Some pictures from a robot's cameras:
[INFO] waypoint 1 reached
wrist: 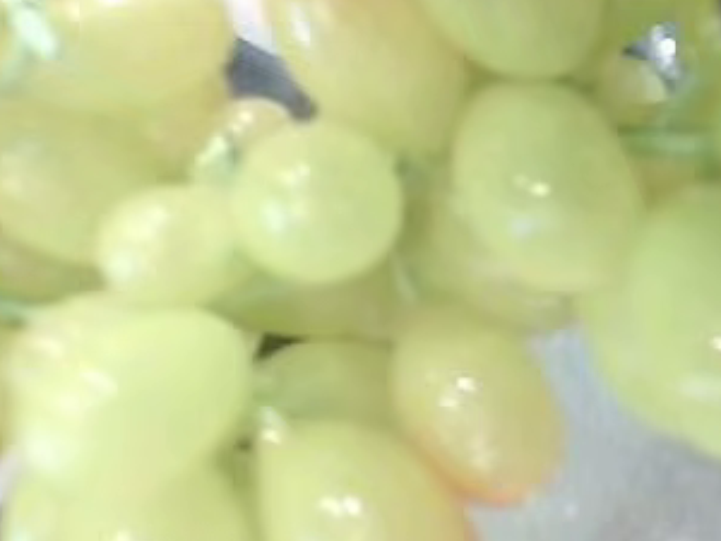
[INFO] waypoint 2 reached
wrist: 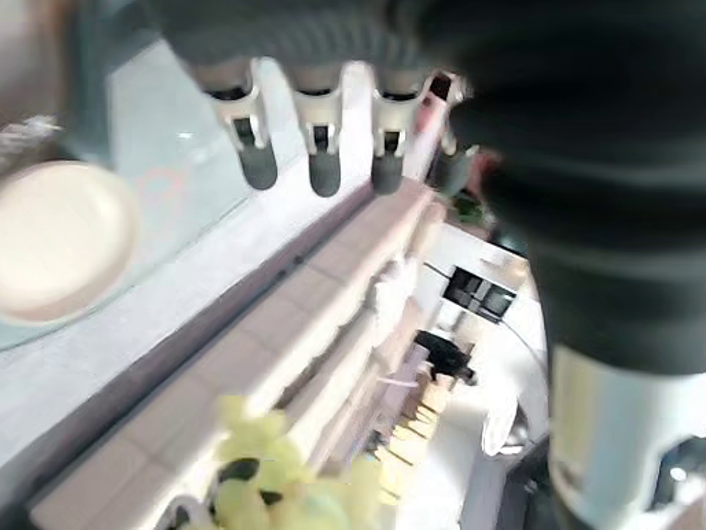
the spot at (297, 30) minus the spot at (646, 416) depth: 30 mm
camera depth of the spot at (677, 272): 80 mm
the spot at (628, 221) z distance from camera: 82 mm
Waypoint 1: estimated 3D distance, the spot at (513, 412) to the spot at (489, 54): 51 mm
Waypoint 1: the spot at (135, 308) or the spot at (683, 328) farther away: the spot at (135, 308)
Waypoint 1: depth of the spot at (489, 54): 97 mm
